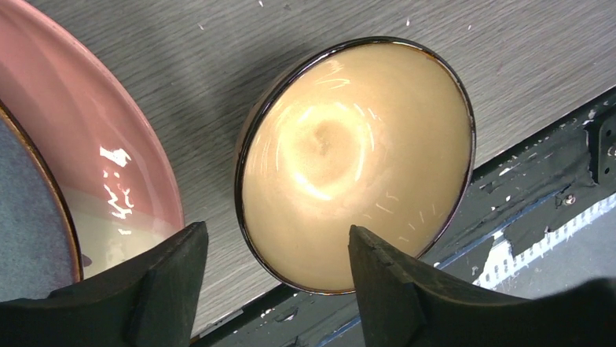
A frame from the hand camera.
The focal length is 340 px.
If the fingertips moved straight toward the pink plate near (68,101) and could travel 5 cm, would they fall short of it? Yes or no? Answer: yes
To avoid the dark teal speckled plate near (12,240), does the gripper go right or left? Answer: right
If the dark teal speckled plate near (12,240) were slid to the pink plate near (68,101), which way would it move in the image, down or up? Answer: up
